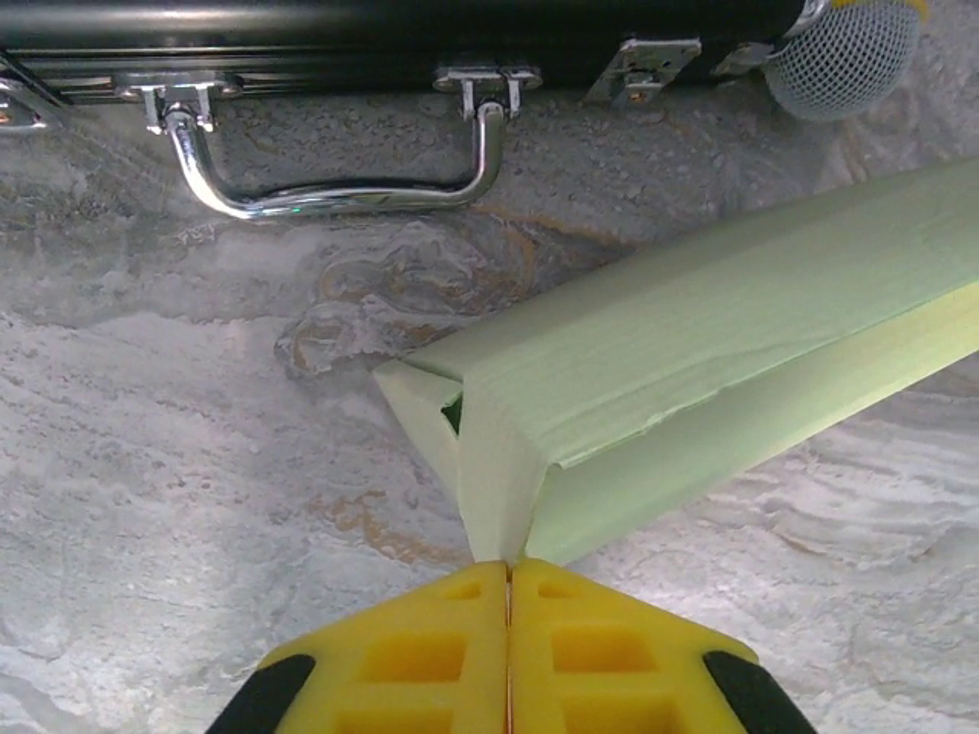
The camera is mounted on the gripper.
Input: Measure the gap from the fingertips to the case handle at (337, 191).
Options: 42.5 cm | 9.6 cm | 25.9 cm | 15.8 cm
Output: 15.8 cm
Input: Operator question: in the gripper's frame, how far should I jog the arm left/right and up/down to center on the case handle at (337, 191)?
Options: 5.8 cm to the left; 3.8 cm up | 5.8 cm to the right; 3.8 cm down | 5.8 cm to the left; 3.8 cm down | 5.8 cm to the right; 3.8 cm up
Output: 5.8 cm to the left; 3.8 cm up
